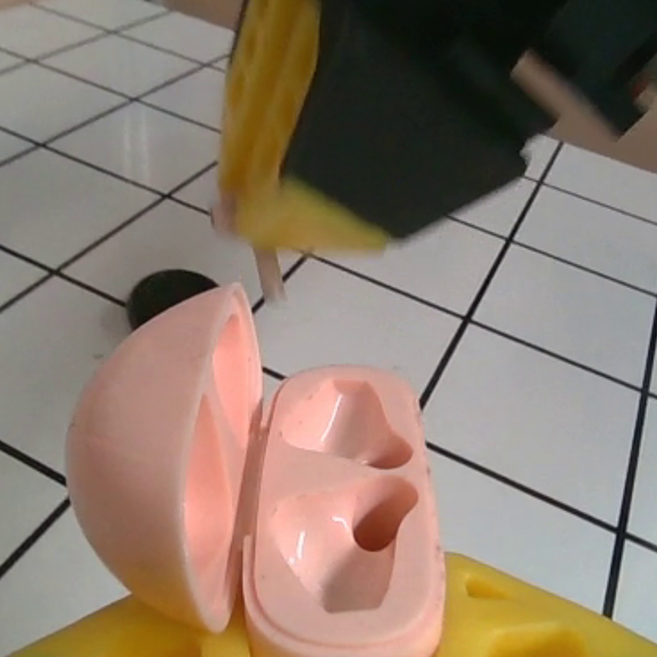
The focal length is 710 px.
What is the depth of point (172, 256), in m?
0.396
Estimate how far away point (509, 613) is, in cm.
7.2
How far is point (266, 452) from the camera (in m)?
0.084
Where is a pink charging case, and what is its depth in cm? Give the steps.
Location: (207, 500)
Endpoints: (120, 348), (437, 644)
Size in the image = sqrt((437 - 120)**2 + (644 - 348)**2) = 434 px
Physical size ~ 4.3 cm
Depth = focal length * physical size / size in the image = 710 * 4.3 / 434 = 7.0 cm
